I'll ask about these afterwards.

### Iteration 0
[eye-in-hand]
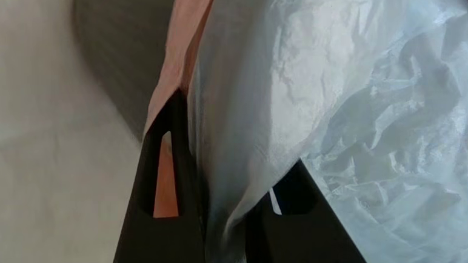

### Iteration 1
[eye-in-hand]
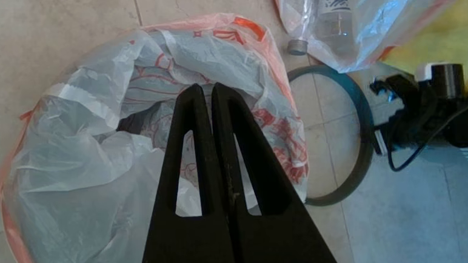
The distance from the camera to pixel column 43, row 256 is 25.6 cm.
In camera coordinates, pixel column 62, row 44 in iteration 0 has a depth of 34.8 cm.
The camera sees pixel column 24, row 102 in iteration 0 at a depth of 34.0 cm.
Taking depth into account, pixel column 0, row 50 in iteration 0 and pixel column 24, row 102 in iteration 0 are 5.1 cm apart.
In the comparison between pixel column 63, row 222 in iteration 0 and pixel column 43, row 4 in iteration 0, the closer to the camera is pixel column 43, row 4 in iteration 0.
